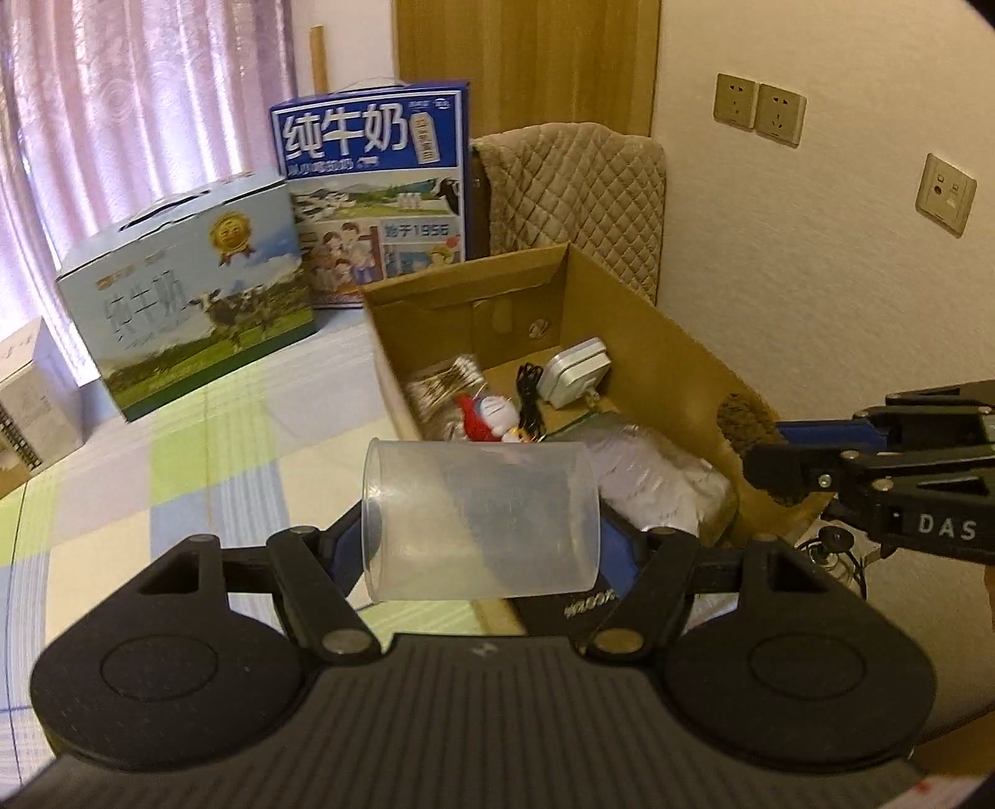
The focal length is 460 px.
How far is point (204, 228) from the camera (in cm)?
38.3
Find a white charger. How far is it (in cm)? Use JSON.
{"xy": [575, 374], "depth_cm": 40.5}
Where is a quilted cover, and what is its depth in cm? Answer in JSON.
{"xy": [589, 187], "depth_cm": 68.7}
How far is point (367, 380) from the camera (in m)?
0.485
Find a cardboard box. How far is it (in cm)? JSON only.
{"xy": [194, 287], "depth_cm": 41.1}
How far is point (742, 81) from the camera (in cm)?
53.3
